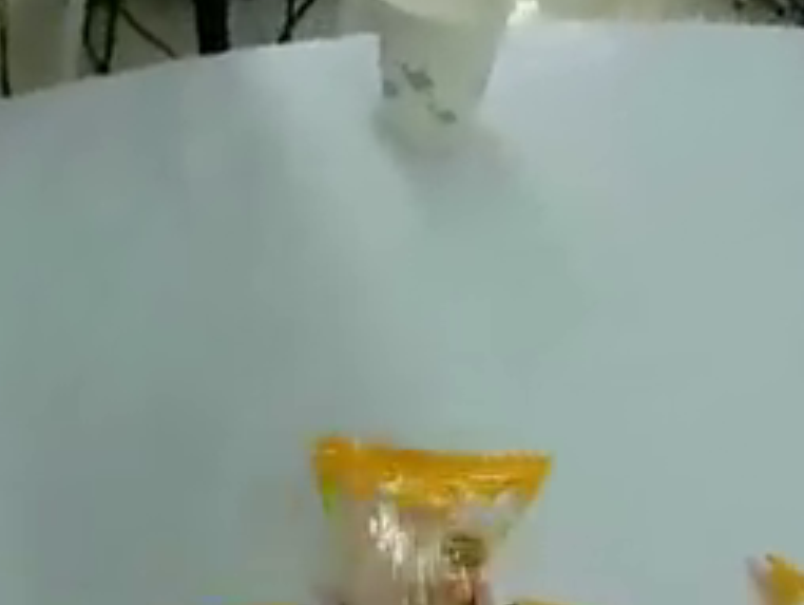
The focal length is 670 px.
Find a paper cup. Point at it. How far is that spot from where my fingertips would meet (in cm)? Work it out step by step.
Where the fingertips would meet: at (467, 568), depth: about 12.8 cm
Paper cup: at (444, 20), depth: about 30.9 cm
Ahead = object depth - fingertip depth = 30.9 - 12.8 = 18.1 cm
Right of the fingertips: about 0.5 cm
Down from the fingertips: about -19.0 cm
Distance = sqrt(ahead^2 + right^2 + down^2) = sqrt(18.1^2 + 0.5^2 + (-19.0)^2) = 26.2 cm
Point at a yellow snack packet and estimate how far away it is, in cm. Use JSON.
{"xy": [422, 517], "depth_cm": 13.3}
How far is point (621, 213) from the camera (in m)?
0.345
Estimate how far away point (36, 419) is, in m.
0.230
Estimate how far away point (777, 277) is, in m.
0.326
